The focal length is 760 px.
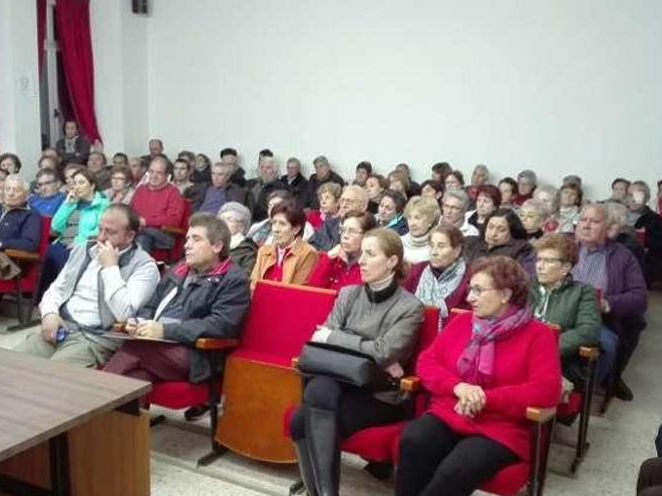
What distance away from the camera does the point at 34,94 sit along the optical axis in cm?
855

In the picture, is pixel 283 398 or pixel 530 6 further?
pixel 530 6

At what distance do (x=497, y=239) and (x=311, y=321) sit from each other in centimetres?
130

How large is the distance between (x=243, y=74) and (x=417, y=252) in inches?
238

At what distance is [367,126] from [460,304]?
18.6 feet

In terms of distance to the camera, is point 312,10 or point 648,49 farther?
point 312,10

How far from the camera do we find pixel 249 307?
128 inches

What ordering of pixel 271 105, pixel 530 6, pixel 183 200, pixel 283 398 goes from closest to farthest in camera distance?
pixel 283 398 → pixel 183 200 → pixel 530 6 → pixel 271 105

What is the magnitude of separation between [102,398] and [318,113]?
7.24 m

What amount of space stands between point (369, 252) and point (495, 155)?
5.47 m

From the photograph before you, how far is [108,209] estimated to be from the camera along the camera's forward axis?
3.43m

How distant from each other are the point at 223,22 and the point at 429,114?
2972 mm

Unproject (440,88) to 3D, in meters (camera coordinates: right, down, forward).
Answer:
(1.20, -1.75, 8.29)

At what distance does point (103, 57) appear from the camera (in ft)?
31.5

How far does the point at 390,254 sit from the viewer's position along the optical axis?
3.00 meters

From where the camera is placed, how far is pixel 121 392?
2.19m

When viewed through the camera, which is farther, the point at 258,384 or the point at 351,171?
the point at 351,171

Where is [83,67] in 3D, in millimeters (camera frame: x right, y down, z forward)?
(-3056, -2232, 9412)

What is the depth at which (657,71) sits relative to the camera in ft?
23.8

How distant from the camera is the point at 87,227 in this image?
5.50 metres

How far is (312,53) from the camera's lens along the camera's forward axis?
8.96m

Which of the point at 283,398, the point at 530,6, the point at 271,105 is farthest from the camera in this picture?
the point at 271,105

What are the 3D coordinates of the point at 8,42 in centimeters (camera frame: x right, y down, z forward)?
(-347, -221, 820)
